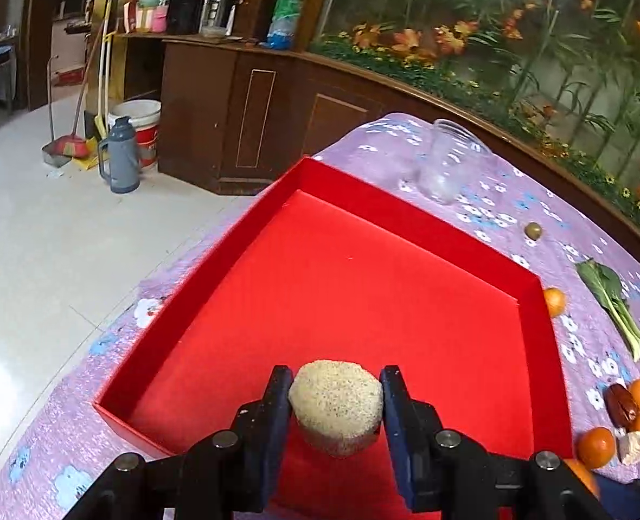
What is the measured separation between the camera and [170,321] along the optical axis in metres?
0.140

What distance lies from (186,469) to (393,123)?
1.995ft

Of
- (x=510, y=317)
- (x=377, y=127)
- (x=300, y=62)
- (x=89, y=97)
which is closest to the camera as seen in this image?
(x=510, y=317)

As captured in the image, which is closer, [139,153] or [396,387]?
[396,387]

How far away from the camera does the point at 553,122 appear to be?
106.3 centimetres

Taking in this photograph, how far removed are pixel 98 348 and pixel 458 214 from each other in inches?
14.98

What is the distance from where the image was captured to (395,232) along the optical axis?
28.0cm

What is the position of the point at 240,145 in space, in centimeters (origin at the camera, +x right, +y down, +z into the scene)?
(-37.2, -53.6, 145.7)

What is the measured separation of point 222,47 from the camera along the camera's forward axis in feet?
3.714

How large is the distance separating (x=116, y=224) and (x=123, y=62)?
38.25 inches

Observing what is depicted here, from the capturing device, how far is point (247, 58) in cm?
117.1

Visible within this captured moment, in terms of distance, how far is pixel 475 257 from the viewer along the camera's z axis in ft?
0.883

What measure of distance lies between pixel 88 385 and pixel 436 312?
228 mm

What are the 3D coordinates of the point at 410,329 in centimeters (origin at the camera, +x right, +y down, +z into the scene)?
(6.0, 4.5, 21.1)

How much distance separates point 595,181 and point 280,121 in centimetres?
145.4

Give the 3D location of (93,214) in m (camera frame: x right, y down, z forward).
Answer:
(-1.057, -0.231, 1.290)

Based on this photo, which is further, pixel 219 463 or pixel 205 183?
pixel 205 183

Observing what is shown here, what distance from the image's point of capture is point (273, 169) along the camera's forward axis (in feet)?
5.210

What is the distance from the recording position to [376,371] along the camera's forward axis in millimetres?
180

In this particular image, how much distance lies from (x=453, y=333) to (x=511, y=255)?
0.190m

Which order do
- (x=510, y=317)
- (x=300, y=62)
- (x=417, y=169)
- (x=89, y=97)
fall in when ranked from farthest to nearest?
(x=89, y=97) > (x=300, y=62) > (x=417, y=169) > (x=510, y=317)

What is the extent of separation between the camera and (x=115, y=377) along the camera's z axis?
0.102m
